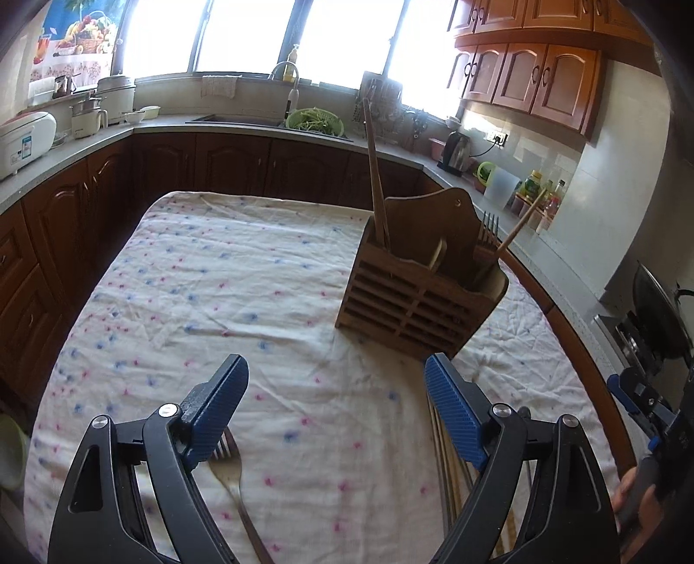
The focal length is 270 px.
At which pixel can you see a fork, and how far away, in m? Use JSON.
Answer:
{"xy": [230, 477], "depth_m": 0.156}

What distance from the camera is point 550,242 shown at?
756 millimetres

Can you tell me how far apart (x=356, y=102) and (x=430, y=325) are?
4.878 ft

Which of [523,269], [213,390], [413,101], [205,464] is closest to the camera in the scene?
[213,390]

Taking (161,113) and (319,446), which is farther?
(161,113)

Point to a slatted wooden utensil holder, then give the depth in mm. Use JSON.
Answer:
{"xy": [417, 295], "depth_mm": 249}

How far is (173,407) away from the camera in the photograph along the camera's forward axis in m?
0.069

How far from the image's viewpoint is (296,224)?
46.8 cm

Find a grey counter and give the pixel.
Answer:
(65, 148)

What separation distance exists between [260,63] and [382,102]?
2.884 feet

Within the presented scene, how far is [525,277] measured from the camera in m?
0.573

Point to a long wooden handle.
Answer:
(375, 174)

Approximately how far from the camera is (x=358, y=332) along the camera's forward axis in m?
0.311

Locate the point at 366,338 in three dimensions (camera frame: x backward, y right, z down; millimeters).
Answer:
(-307, 38, 63)

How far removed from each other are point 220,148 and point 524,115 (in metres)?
1.403

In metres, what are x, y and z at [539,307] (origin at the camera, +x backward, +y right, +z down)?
(-0.523, 0.515, 0.057)

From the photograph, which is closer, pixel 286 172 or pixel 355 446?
pixel 355 446

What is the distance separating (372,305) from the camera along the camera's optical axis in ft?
0.904

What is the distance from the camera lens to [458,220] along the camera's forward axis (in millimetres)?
254

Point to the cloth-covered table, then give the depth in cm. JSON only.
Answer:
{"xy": [195, 282], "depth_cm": 30.5}

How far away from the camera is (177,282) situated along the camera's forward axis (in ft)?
0.973

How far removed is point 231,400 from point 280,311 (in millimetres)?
213
